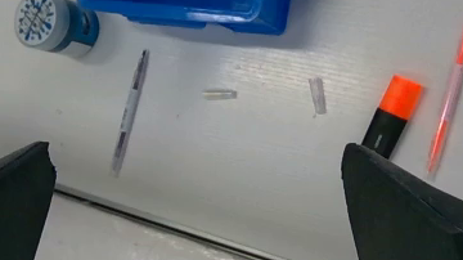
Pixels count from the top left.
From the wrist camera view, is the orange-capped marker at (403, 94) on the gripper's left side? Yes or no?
no
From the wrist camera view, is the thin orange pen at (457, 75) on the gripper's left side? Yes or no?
no
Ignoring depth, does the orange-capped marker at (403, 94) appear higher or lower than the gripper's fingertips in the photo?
higher
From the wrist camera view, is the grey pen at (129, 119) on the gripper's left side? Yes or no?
yes
